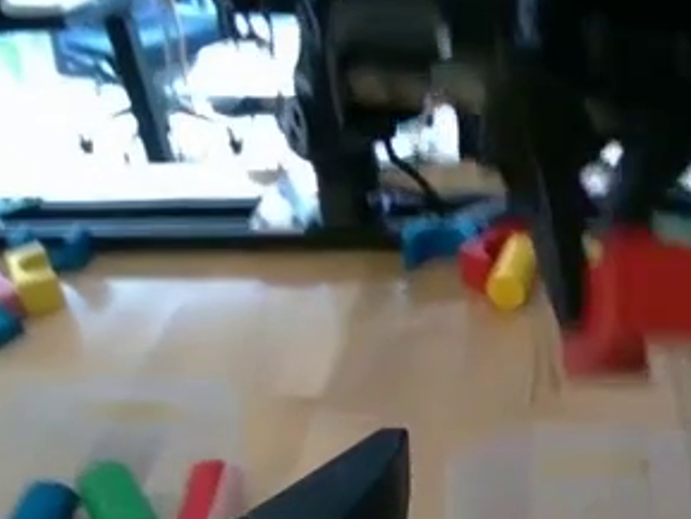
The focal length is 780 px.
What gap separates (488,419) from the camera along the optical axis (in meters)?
0.485

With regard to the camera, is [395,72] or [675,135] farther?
[395,72]

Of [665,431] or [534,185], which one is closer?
[534,185]

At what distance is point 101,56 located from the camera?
3.207 meters

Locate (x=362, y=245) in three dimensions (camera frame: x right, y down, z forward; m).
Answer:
(0.017, -0.012, 0.685)

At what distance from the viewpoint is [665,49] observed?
24.1 centimetres

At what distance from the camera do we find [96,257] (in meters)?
0.740

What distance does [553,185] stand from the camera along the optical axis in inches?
9.24

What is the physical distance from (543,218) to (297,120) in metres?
0.429

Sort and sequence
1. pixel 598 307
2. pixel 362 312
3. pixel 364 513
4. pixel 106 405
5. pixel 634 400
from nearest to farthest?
pixel 364 513
pixel 598 307
pixel 634 400
pixel 106 405
pixel 362 312

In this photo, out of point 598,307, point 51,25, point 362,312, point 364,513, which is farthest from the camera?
point 51,25

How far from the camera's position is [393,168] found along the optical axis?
2.446ft

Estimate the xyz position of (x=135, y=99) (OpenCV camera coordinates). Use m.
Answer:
(-0.622, -0.479, 2.508)

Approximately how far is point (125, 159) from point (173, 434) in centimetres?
276.6

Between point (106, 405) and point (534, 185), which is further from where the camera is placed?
point (106, 405)

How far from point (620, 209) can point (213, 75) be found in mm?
3277

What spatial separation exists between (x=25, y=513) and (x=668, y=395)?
1.267 ft

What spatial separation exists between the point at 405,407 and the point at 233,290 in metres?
0.214

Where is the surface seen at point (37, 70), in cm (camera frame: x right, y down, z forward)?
(-128.0, -78.8, 356.7)

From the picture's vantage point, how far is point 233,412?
0.528 meters

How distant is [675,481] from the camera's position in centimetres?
41.5

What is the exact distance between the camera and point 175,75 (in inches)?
111.68

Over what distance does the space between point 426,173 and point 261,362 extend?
0.305 metres
